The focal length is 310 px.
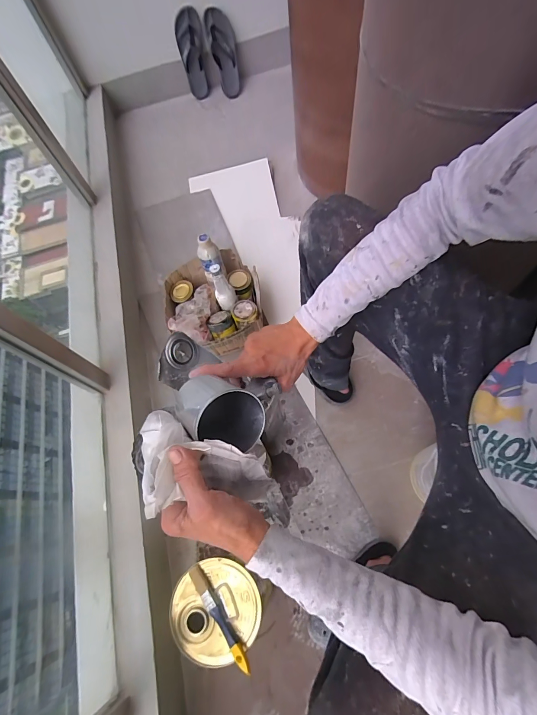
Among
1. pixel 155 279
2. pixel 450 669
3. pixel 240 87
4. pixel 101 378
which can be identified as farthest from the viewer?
pixel 240 87

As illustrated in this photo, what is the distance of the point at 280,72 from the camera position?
1547 mm

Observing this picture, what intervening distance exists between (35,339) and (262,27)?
5.179 feet

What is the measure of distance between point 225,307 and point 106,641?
80.4 centimetres

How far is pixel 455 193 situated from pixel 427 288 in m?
0.12

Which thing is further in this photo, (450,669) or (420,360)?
(420,360)

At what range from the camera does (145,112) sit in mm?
1424

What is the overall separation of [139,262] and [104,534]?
2.822 ft

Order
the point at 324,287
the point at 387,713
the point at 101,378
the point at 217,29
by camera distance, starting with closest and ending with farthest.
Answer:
the point at 387,713
the point at 324,287
the point at 101,378
the point at 217,29

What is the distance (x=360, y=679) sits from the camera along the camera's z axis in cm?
25.8

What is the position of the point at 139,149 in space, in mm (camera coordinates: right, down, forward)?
(-527, -820, 1426)

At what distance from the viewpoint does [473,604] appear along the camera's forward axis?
0.29 m

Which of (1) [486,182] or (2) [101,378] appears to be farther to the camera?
(2) [101,378]

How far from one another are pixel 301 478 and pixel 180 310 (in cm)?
58.0

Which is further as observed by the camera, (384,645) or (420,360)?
(420,360)

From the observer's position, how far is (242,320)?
902mm

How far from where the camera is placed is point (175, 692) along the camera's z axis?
550 millimetres

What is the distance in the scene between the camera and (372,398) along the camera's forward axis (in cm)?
83.8

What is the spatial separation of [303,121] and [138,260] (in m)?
0.66

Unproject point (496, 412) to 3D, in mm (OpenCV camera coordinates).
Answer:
(272, 71, 362)

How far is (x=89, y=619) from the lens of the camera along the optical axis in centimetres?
55.0

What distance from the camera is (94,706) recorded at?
472 millimetres

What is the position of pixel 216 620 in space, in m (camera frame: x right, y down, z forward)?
(-0.090, 0.455, 0.479)
